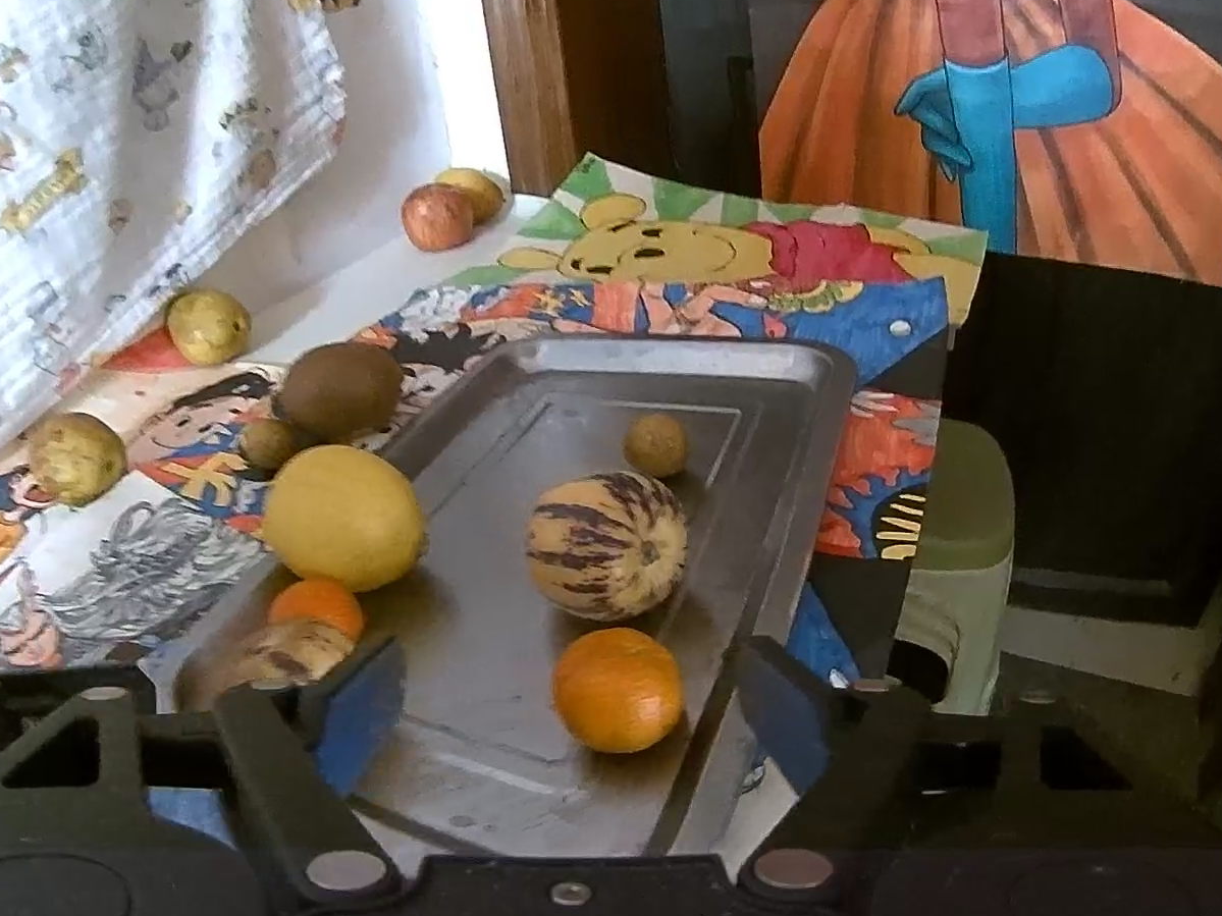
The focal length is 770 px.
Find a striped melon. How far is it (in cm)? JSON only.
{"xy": [606, 545], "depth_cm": 23.1}
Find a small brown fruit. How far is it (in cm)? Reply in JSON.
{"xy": [655, 443], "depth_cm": 30.7}
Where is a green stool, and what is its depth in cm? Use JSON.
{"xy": [961, 540], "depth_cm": 64.1}
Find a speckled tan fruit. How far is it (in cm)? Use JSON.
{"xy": [288, 654], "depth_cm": 20.7}
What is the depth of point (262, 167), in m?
0.520
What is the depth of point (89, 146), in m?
0.389
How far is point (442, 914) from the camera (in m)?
0.051
